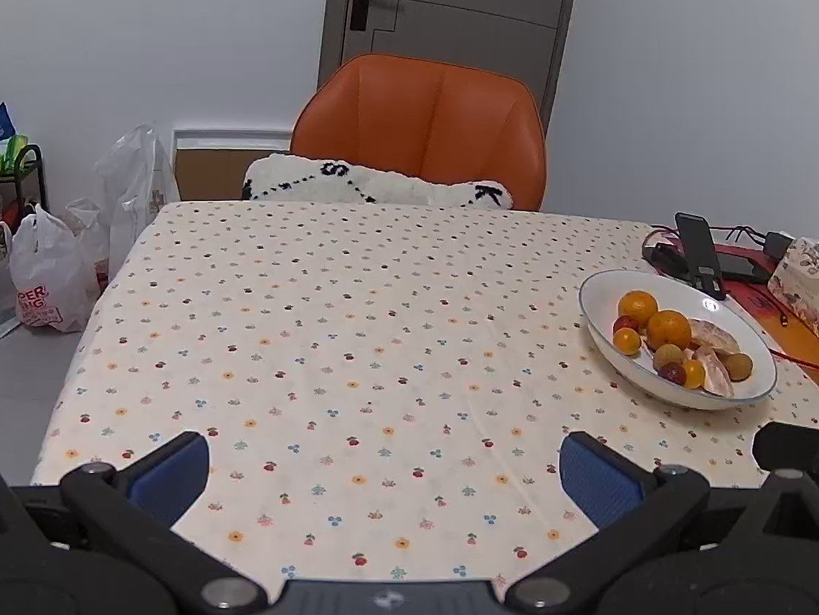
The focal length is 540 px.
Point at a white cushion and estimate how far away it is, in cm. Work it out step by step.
Location: (379, 186)
Endpoints: (244, 176), (504, 185)
Apparent span = √((504 − 244)² + (185 − 176)²) = 260 px
True span ≈ 46.3 cm
Distance from the camera = focal length × true span ÷ apparent span = 540 × 46.3 ÷ 260 = 96.2 cm
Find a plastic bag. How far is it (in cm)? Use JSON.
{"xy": [49, 283], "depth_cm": 131.4}
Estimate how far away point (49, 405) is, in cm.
123.0
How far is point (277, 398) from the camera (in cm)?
35.3
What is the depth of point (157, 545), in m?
0.068
